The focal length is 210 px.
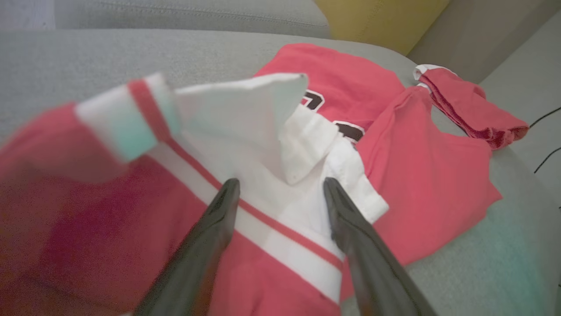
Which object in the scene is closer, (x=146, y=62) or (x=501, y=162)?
(x=146, y=62)

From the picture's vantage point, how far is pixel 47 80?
133mm

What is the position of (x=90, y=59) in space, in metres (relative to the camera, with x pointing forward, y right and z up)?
(0.158, -0.146, 0.083)

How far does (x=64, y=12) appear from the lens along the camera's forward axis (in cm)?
27.8

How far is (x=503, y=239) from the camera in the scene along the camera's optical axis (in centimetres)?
21.8

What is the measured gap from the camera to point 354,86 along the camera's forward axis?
18.6 cm

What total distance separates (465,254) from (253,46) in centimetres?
30.5

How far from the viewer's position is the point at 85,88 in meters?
0.14

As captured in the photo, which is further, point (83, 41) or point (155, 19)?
point (155, 19)

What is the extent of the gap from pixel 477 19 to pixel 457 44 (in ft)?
0.24

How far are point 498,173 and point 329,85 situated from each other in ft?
1.01

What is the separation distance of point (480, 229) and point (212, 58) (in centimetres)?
31.9

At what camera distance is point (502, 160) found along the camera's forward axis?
0.30 m

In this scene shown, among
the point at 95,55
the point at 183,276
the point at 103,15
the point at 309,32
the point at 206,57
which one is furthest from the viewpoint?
the point at 309,32

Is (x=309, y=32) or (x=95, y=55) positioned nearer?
(x=95, y=55)

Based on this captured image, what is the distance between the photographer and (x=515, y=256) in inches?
8.37

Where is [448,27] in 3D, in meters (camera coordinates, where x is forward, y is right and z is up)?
(0.610, 0.500, 0.414)

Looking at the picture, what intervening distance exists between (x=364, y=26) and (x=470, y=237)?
55.3 cm

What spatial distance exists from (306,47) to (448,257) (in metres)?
0.22

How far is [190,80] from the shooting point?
0.575 feet

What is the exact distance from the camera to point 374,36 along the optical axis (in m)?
0.57

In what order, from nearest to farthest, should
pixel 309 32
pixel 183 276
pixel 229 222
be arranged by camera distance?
1. pixel 183 276
2. pixel 229 222
3. pixel 309 32

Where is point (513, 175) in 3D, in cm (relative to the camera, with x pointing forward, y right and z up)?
(32.0, 36.9, -1.4)
